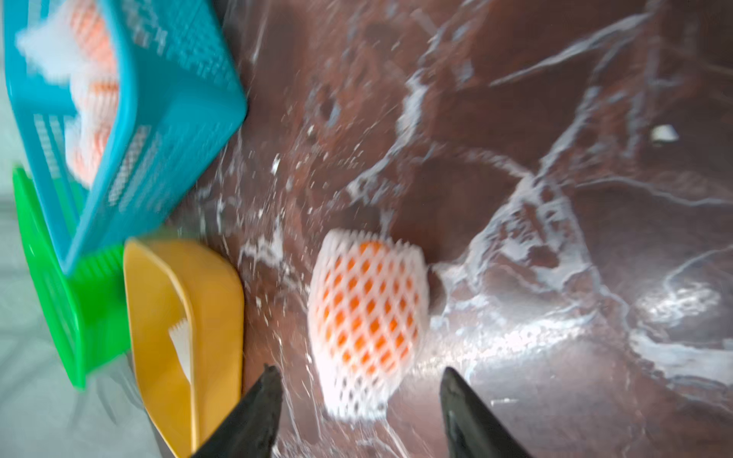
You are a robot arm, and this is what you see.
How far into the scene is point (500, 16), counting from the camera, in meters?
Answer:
Looks like 0.132 m.
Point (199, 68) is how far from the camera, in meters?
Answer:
0.198 m.
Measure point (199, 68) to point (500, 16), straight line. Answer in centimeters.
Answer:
roughly 20.6 cm
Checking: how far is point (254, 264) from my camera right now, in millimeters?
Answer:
Depth: 277 mm.
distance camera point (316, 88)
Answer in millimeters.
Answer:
The camera is 200 mm from point (316, 88).
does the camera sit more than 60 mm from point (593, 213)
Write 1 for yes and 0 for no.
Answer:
1
